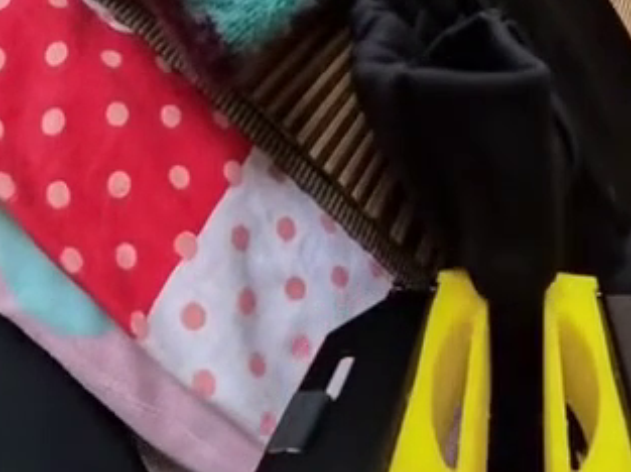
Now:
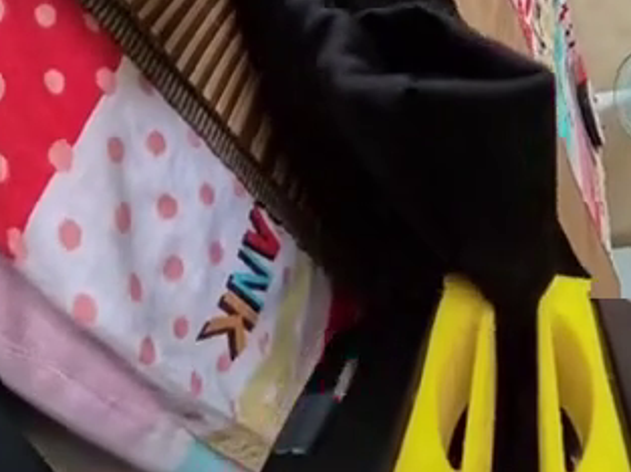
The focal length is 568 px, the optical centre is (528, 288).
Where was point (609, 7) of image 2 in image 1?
out of view
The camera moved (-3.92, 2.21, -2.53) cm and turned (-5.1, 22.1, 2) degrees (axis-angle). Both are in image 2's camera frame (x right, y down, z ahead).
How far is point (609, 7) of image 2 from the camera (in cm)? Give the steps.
In image 1: out of view, so can't triangulate
Depth ~ 223.9 cm
